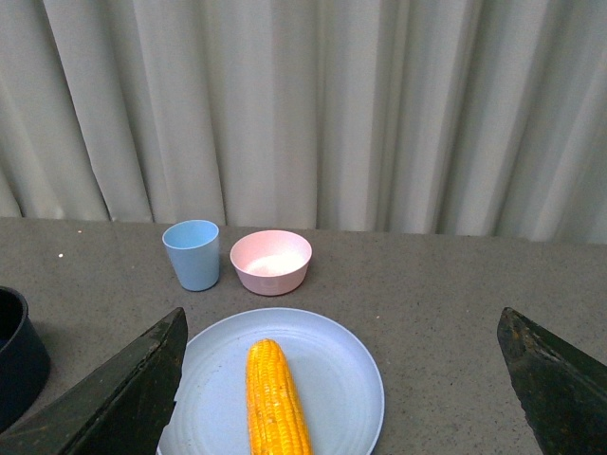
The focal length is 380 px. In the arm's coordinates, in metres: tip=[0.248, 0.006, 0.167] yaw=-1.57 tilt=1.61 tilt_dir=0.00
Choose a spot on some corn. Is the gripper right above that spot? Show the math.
Corn: pixel (277, 422)
Where the gripper would land: below the picture
Offset right in the picture ≈ -0.038 m
Offset up in the picture ≈ 0.131 m
Picture right, in the arm's axes = (cos(yaw), sin(yaw)) = (cos(-1.57), sin(-1.57)) = (0.001, -1.000)
Picture up, in the arm's axes = (-sin(yaw), cos(yaw)) = (1.000, 0.001)
Move = offset right × picture right + offset up × picture up = -0.038 × (0.001, -1.000) + 0.131 × (1.000, 0.001) = (0.131, 0.038) m
Goal = tip + move = (0.248, 0.006) + (0.131, 0.038) = (0.379, 0.044) m
Distance to move = √(0.131² + 0.038²) = 0.136 m
Lined up (within 0.02 m)? 0.136 ≥ 0.02, so no
